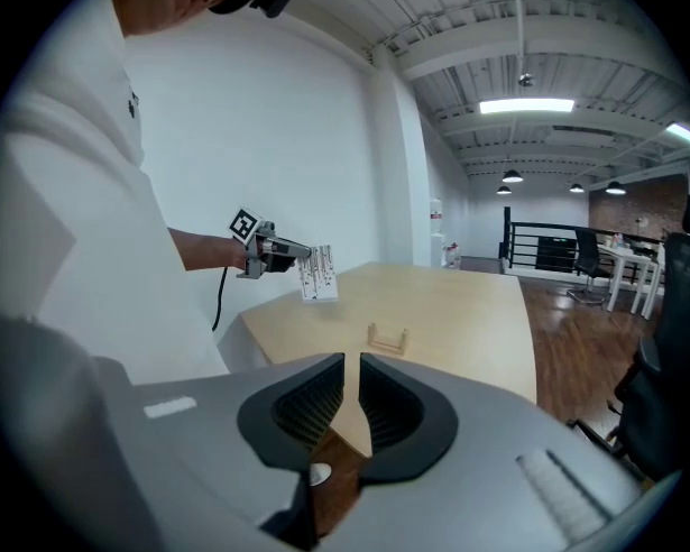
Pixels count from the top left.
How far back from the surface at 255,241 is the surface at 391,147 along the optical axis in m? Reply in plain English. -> The depth gap between the surface at 255,241 and the farther surface at 391,147 is 0.833 metres.
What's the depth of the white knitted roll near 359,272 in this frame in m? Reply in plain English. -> I'd need a view that shows the white knitted roll, and this one doesn't.
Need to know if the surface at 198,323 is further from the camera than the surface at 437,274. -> No.
